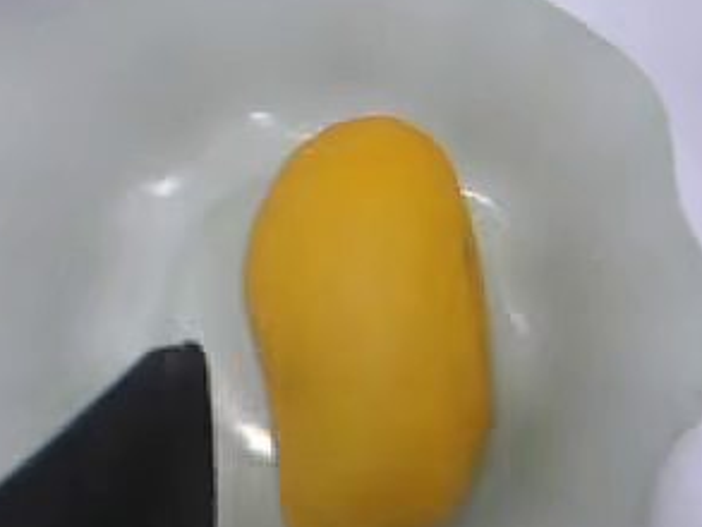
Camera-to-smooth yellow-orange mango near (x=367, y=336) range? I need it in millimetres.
308 mm
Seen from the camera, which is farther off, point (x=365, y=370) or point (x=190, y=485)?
point (x=365, y=370)
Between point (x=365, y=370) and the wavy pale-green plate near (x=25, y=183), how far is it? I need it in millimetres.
108 mm
